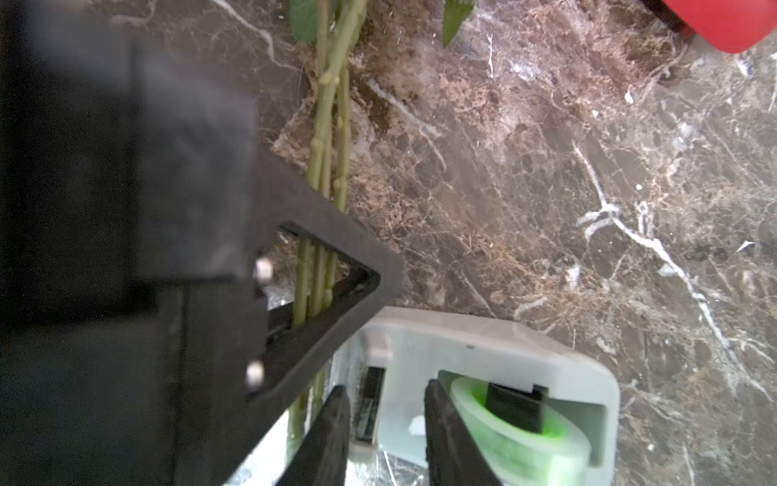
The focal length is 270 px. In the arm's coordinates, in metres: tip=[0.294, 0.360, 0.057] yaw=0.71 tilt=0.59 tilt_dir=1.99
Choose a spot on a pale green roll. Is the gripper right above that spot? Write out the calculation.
Pale green roll: at (530, 459)
Where the gripper would land: (386, 390)
Gap right in the image ≈ 0.047 m
Gap up in the image ≈ -0.018 m
Image right, in the arm's axes = (cos(yaw), sin(yaw)) = (cos(0.71), sin(0.71)) = (0.758, 0.652)
Image up, in the arm's axes = (-sin(yaw), cos(yaw)) = (-0.652, 0.758)
Move = gap right × image right + gap up × image up = 0.047 × (0.758, 0.652) + (-0.018) × (-0.652, 0.758) = (0.047, 0.017) m
Target = tip + move = (0.294, 0.360) + (0.047, 0.017) = (0.341, 0.377) m
Length of the move = √(0.047² + 0.017²) = 0.050 m
Lined up (within 0.02 m)? 0.050 ≥ 0.02, so no
